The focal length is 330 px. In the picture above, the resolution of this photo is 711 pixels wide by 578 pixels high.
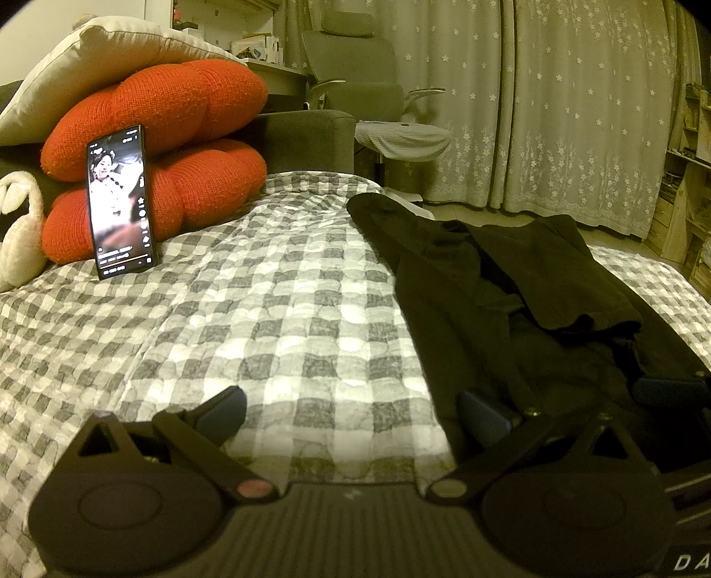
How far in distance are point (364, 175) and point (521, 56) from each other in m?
1.07

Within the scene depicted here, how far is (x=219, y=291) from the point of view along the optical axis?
0.22 metres

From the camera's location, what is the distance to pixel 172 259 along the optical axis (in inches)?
12.16

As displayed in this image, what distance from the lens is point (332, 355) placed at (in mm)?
170

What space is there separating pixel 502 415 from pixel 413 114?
1.75m

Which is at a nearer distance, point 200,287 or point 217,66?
point 200,287

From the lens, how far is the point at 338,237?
285 mm

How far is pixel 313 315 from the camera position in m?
0.20

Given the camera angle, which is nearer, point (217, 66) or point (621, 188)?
point (217, 66)

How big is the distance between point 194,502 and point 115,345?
0.654ft

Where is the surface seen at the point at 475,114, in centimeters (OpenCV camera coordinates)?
(63.2, -102.3, 140.1)

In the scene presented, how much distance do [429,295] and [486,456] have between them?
13.9 centimetres

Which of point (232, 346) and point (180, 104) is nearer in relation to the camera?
point (232, 346)

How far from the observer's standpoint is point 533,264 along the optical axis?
236mm

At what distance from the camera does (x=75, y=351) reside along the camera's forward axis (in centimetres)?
18.8

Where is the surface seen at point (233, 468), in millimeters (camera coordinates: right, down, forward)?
(-27, 35, 65)

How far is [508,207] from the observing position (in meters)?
1.60

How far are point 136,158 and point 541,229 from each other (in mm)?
431

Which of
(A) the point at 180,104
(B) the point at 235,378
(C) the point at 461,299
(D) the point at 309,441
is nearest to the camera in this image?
(D) the point at 309,441

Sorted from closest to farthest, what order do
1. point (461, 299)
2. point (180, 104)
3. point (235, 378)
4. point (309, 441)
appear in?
point (309, 441) < point (235, 378) < point (461, 299) < point (180, 104)

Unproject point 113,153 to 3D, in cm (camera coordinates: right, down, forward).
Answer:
(-24.7, -16.6, 24.8)

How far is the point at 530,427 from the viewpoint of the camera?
83 mm

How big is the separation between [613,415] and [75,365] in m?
0.34
